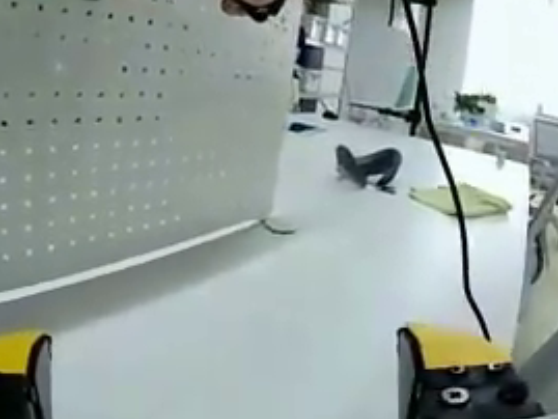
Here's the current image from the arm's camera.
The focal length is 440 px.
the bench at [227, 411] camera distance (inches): 12.5
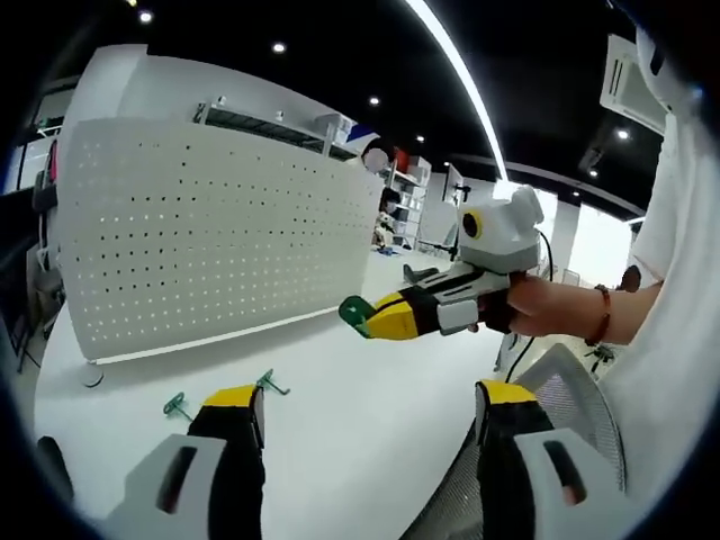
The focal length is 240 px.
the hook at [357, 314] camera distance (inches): 7.6
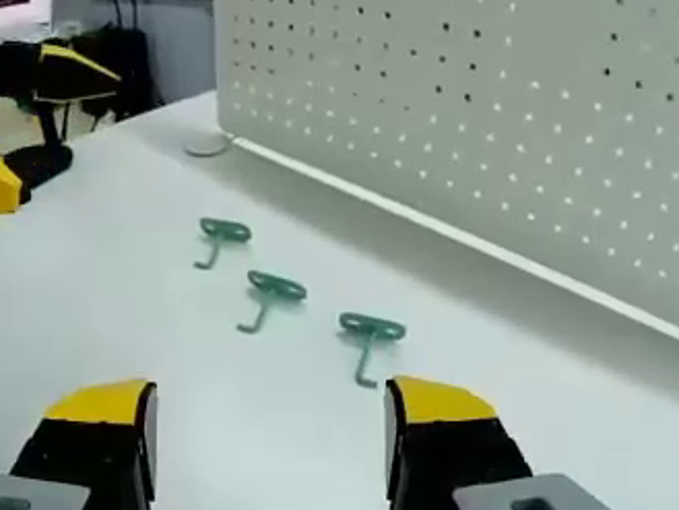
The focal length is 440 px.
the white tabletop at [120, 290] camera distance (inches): 11.6
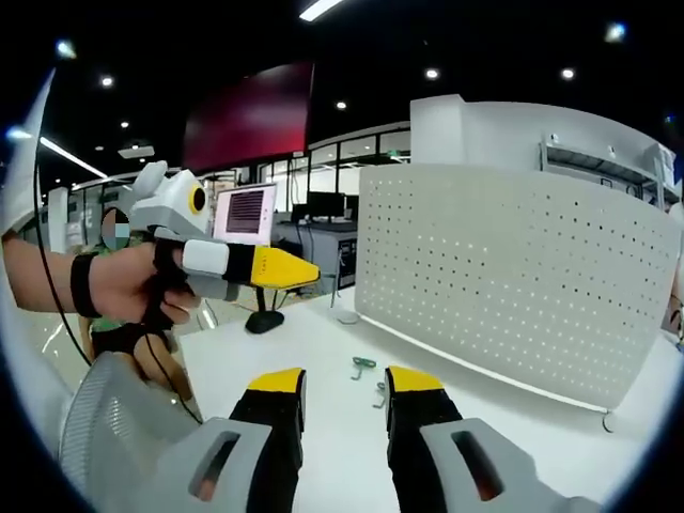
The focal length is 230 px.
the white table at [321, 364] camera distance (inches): 15.2
